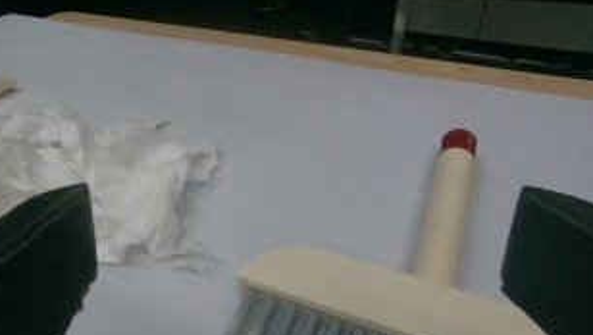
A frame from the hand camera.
1. Length of the straight line joining the spot at x=131, y=193 and the brush at pixel x=414, y=301 in meters? Return JSON.
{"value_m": 0.160}
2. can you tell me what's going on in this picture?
a cream-colored brush with a red-tipped handle and some crumpled white tissue are on a pale tabletop, with two dark gripper fingers at the sides.
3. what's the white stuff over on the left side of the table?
it's a pile of crumpled white tissue or paper.
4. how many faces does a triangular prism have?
five faces
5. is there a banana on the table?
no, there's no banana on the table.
